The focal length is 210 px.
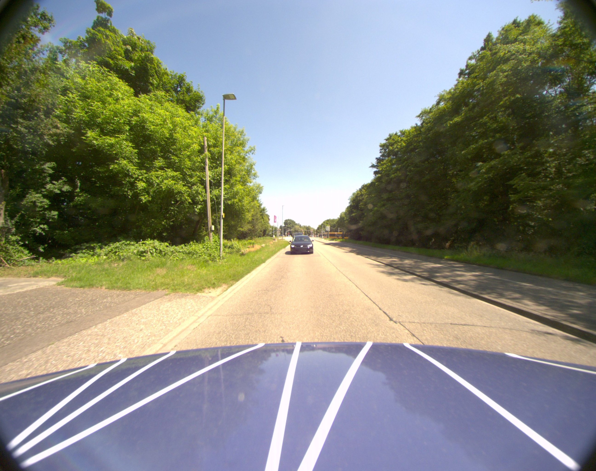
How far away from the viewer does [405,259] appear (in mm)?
14926

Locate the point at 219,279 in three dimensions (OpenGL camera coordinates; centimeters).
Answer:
(-276, -143, -723)

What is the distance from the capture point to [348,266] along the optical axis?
1144 cm

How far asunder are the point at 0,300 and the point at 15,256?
14.3 feet

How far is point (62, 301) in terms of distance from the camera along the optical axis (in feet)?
15.4

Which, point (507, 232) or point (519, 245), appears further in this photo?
point (507, 232)

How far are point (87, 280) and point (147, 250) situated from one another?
2.70 m

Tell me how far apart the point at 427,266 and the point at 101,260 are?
1462cm

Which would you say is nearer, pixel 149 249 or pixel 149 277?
pixel 149 277

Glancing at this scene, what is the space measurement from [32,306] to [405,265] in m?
13.7

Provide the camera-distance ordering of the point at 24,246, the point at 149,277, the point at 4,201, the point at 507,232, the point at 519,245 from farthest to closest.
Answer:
the point at 507,232 > the point at 519,245 > the point at 24,246 > the point at 4,201 > the point at 149,277

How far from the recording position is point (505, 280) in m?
8.12

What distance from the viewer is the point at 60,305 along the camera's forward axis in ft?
14.7

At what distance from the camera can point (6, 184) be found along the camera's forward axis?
24.5ft

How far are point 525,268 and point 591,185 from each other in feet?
14.3

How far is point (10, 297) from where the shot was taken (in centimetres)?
477

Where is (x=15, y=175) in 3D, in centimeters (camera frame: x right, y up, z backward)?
(-991, 218, -731)

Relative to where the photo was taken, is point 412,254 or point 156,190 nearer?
point 156,190

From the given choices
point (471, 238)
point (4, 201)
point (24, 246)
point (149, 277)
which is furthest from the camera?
point (471, 238)

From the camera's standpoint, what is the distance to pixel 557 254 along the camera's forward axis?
36.6ft

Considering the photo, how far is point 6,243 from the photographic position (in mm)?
6958

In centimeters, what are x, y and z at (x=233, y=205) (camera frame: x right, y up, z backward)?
(-417, 209, -1334)

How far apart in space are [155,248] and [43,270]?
3.22 meters
